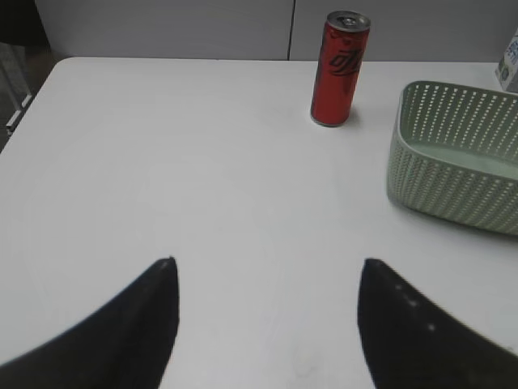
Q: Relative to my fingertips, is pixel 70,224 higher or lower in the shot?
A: higher
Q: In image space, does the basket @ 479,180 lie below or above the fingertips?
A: above
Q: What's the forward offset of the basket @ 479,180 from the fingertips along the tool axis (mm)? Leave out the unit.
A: 225
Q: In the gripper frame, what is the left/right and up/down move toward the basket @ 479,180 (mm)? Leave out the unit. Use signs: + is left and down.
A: -185, 46
